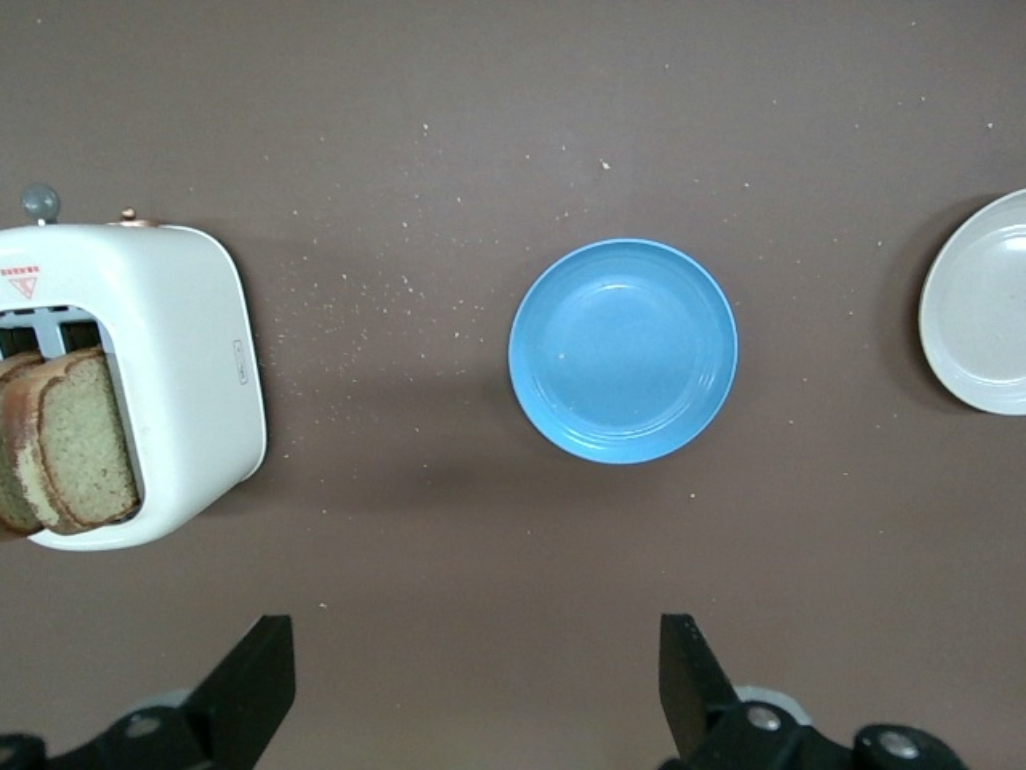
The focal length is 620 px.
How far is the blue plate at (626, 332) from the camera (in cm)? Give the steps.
Physical size ~ 19.8 cm
Edges: (508, 351), (736, 351)
Size in pixels = 736 - 508 = 228 px
Depth = focal length * physical size / size in pixels = 620 * 19.8 / 228 = 53.8 cm
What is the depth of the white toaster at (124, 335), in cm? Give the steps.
Physical size ~ 21.3 cm
Edges: (107, 225), (157, 536)
Size in pixels = sqrt((157 - 107)**2 + (536 - 225)**2) = 315 px
Depth = focal length * physical size / size in pixels = 620 * 21.3 / 315 = 41.9 cm
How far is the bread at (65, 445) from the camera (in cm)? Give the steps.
Physical size ~ 10.3 cm
Edges: (46, 363), (86, 528)
Size in pixels = sqrt((86 - 46)**2 + (528 - 363)**2) = 170 px
Depth = focal length * physical size / size in pixels = 620 * 10.3 / 170 = 37.6 cm
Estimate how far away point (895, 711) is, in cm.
64.4
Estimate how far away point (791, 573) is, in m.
0.61
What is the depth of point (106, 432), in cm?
40.1
